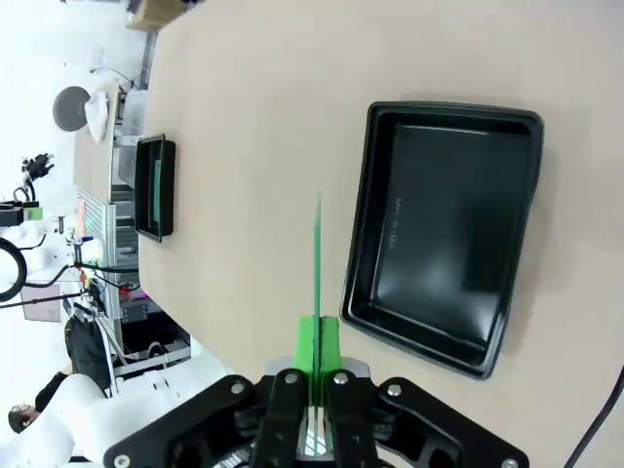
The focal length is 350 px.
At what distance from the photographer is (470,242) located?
25.0cm

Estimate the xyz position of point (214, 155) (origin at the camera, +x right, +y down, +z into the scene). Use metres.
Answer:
(-0.138, -0.127, 0.480)

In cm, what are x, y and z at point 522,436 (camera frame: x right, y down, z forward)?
(17.5, 16.0, 21.9)

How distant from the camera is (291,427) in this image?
0.268ft

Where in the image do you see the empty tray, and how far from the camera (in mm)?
(444, 239), 265 mm

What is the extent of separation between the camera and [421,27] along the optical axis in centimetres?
25.3

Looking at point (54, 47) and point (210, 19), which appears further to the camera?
point (54, 47)

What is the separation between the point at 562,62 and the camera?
180mm

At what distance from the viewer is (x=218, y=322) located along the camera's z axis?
0.513m

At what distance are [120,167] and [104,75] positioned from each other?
152.8 centimetres

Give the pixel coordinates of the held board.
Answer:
(318, 268)

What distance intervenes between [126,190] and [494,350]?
1993mm

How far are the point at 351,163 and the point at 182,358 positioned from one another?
6.793 ft

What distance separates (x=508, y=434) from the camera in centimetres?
22.8

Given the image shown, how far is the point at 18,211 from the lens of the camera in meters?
0.449

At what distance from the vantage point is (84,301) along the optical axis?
1.759 meters

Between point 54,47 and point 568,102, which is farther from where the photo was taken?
point 54,47

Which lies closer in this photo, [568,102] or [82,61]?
[568,102]

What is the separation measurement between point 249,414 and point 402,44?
0.304 m
